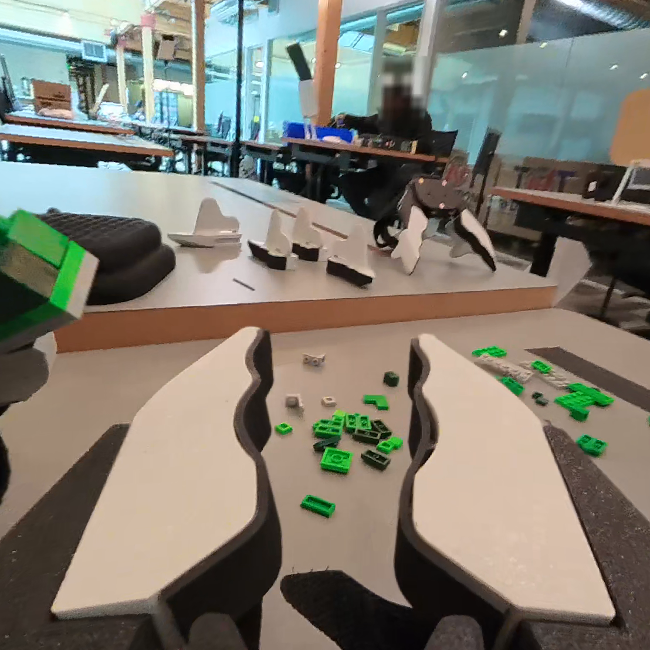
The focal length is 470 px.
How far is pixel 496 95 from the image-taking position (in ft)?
16.00

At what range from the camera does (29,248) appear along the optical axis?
0.09 m

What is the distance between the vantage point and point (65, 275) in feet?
0.32

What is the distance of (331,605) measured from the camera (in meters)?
0.18

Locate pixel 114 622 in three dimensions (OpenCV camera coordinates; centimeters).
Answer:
(-2.7, 3.8, 5.7)

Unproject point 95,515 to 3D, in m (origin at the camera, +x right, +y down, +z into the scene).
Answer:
(-0.036, 0.030, 0.072)

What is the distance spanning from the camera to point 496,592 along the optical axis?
59mm

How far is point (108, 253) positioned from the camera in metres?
0.39

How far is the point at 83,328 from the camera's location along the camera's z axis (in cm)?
36.2

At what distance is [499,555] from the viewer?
0.211 feet

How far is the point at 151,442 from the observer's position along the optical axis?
86 millimetres
